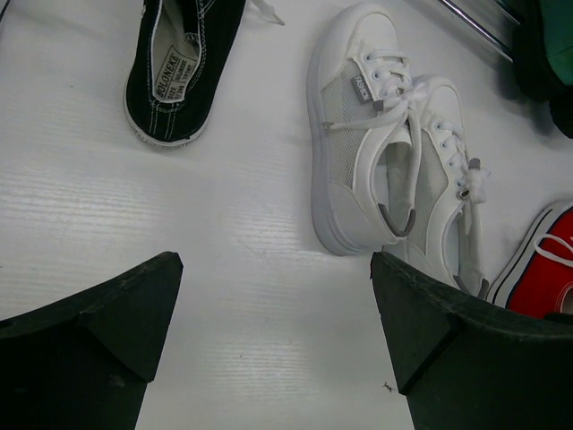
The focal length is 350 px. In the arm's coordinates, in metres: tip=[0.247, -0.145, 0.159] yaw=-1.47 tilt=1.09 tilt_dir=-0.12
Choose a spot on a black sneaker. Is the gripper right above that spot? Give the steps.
Black sneaker: pixel (185, 35)
Where the gripper would land: (209, 266)
Error right in the image: about -0.031 m
Error up in the image: about 0.175 m
Image right, in the arm's axes = (cos(yaw), sin(yaw)) = (cos(-1.47), sin(-1.47)) = (0.101, -0.995)
Image up, in the arm's axes = (-sin(yaw), cos(yaw)) = (0.995, 0.101)
Move = error right * image right + error up * image up = -0.031 * (0.101, -0.995) + 0.175 * (0.995, 0.101) = (0.171, 0.049) m
Goal = tip + move = (0.247, -0.145) + (0.171, 0.049) = (0.418, -0.096) m
Distance to move = sqrt(0.171^2 + 0.049^2) = 0.178 m
Lined up (within 0.02 m)? 0.178 >= 0.02, so no
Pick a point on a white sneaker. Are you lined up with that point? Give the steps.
White sneaker: pixel (361, 91)
Where the gripper would land: (209, 266)
Error right in the image: about 0.110 m
Error up in the image: about 0.145 m
Image right, in the arm's axes = (cos(yaw), sin(yaw)) = (cos(-1.47), sin(-1.47)) = (0.101, -0.995)
Image up, in the arm's axes = (-sin(yaw), cos(yaw)) = (0.995, 0.101)
Move = error right * image right + error up * image up = 0.110 * (0.101, -0.995) + 0.145 * (0.995, 0.101) = (0.155, -0.095) m
Goal = tip + move = (0.247, -0.145) + (0.155, -0.095) = (0.402, -0.240) m
Distance to move = sqrt(0.155^2 + (-0.095)^2) = 0.182 m
Lined up (within 0.02 m)? 0.182 >= 0.02, so no
